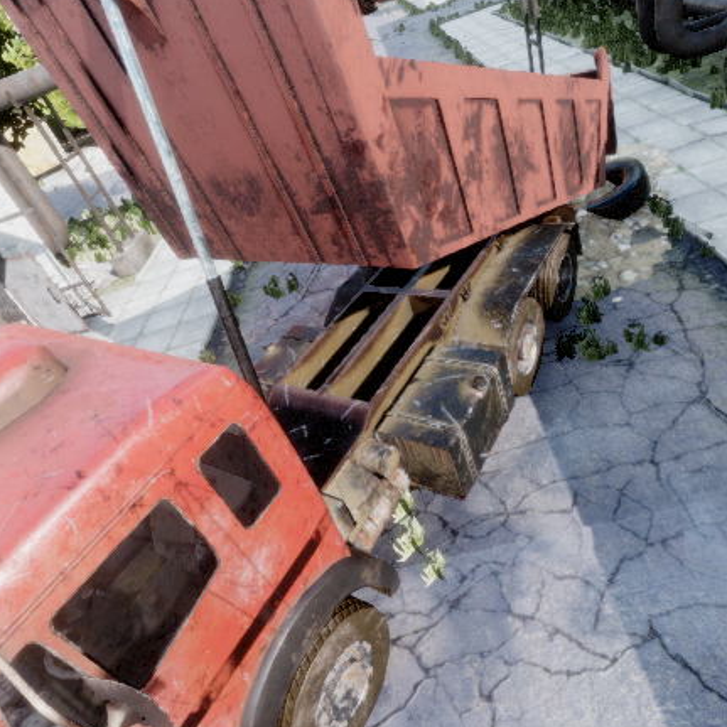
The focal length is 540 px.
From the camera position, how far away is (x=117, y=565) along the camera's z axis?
14.6 ft

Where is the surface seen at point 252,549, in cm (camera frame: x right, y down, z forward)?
(-66, 110, 330)

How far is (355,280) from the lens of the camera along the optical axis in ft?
26.2

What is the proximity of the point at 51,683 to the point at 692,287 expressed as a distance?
8.51 metres

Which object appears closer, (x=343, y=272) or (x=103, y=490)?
(x=103, y=490)

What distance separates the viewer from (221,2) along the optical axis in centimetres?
330

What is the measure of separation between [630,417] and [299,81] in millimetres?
5257

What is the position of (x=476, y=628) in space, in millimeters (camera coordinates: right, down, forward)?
(1073, 2487, 5173)

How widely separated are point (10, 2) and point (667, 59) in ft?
55.6

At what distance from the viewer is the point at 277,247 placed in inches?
193

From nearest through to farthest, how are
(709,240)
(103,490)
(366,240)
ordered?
(103,490)
(366,240)
(709,240)

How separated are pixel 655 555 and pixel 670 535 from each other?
27 centimetres

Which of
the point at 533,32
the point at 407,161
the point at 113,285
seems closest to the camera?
the point at 407,161

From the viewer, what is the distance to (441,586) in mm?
5597

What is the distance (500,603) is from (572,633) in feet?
2.26

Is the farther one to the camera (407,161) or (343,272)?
(343,272)

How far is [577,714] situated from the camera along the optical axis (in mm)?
4417

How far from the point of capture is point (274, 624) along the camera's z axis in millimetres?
3552

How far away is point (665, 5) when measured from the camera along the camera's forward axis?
11859 millimetres

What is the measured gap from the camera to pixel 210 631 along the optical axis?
3.13 meters

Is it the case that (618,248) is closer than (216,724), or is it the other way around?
(216,724)

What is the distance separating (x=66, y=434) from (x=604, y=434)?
561 cm

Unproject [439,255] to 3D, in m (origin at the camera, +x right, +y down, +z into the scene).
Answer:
(0.63, -0.90, 4.39)
